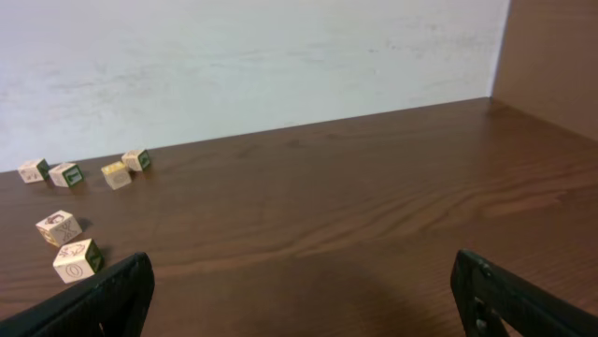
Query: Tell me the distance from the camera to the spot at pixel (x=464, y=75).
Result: ~64.5 centimeters
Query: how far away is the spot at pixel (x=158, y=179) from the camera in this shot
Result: ~49.2 centimeters
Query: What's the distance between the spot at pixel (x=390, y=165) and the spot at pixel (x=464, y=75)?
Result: ~34.0 centimeters
